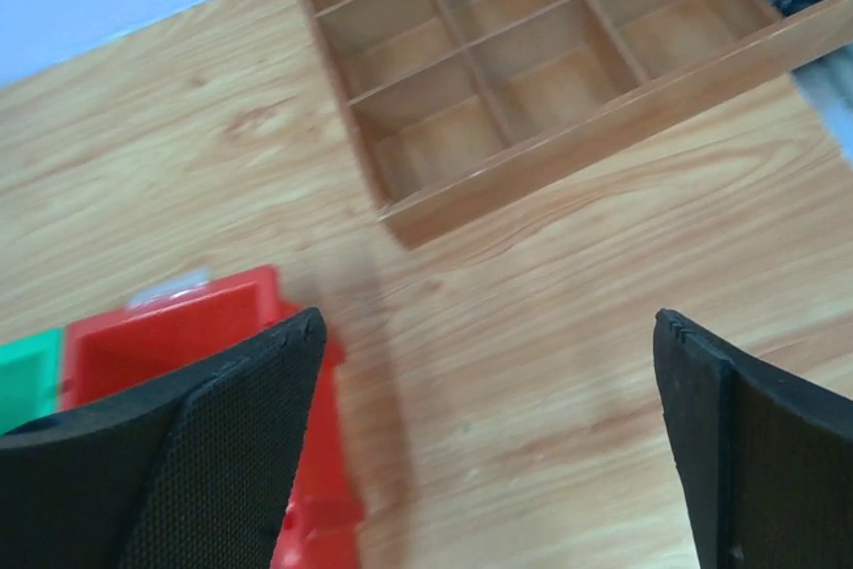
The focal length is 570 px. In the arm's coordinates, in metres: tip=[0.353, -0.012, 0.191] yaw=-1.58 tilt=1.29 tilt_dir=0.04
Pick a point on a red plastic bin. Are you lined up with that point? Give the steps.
Red plastic bin: at (129, 344)
Spot straight below the gripper: (562, 417)
Error right in the image ≈ -0.228 m
Error up in the image ≈ 0.034 m
Image right, in the arm's axes = (cos(yaw), sin(yaw)) = (cos(-1.58), sin(-1.58)) = (-0.009, -1.000)
Image up, in the arm's axes = (-sin(yaw), cos(yaw)) = (1.000, -0.009)
Move = error right · image right + error up · image up = -0.228 · (-0.009, -1.000) + 0.034 · (1.000, -0.009) = (0.036, 0.228) m
Target = tip + move = (0.353, -0.012) + (0.036, 0.228) = (0.389, 0.216) m
Distance to move = √(0.036² + 0.228²) = 0.231 m
Lined up (within 0.02 m)? 0.231 ≥ 0.02, so no
